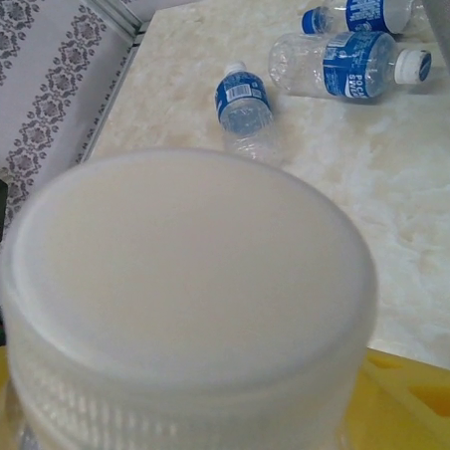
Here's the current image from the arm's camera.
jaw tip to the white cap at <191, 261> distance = 3.6 centimeters
